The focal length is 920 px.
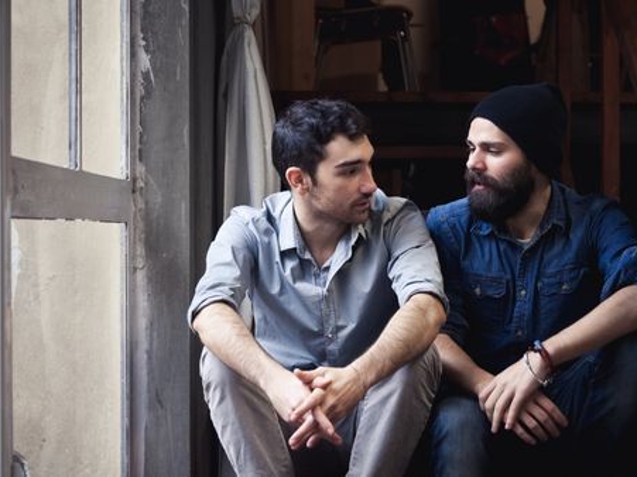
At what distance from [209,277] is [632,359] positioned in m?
0.95

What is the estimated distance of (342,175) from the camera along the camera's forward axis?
7.48ft

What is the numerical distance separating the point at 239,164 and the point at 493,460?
1174 mm

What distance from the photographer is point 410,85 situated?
15.3 feet

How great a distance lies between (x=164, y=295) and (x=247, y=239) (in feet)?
1.02

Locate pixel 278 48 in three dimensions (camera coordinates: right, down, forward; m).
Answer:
(-0.18, -0.89, 4.32)

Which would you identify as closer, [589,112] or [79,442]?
[79,442]

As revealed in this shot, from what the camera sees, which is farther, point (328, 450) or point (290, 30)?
point (290, 30)

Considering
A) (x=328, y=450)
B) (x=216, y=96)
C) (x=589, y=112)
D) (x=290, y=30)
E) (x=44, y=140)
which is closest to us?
(x=44, y=140)

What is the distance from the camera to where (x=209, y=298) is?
6.76 ft

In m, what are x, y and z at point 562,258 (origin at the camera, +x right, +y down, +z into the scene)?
(0.59, 0.05, 2.22)

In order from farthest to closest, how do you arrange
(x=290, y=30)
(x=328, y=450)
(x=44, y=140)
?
(x=290, y=30)
(x=328, y=450)
(x=44, y=140)

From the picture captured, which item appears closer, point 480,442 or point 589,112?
point 480,442

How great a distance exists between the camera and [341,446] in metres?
2.15

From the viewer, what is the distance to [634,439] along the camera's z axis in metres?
1.99

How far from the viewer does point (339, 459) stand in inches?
85.4

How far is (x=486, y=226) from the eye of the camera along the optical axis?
231 cm

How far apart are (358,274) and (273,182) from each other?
61 cm

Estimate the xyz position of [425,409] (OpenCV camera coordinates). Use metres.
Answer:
(0.24, 0.38, 2.03)

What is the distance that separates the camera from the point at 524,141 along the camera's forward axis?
2336 millimetres

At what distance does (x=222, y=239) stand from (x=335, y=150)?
1.19ft

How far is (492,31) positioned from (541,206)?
3002 millimetres

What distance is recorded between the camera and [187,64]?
2.43 m
